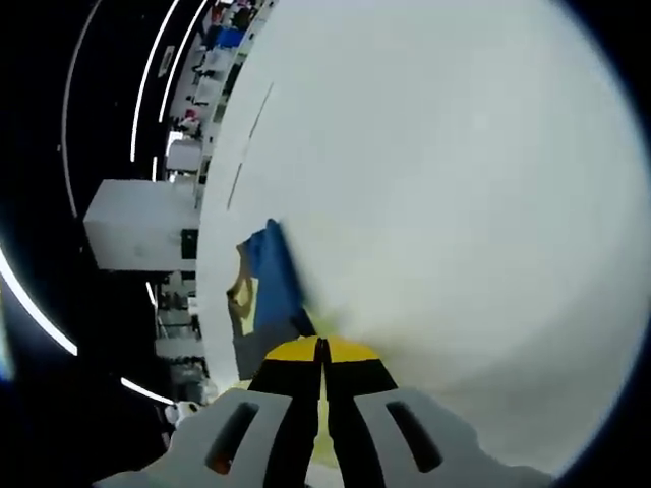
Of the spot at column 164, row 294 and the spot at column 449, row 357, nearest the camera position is the spot at column 449, row 357.
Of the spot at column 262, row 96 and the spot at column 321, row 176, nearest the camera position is the spot at column 321, row 176.
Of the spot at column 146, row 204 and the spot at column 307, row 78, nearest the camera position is the spot at column 307, row 78.
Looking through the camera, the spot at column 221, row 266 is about forty-nine centimetres away.
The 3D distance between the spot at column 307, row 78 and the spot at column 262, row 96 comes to seventeen centimetres.
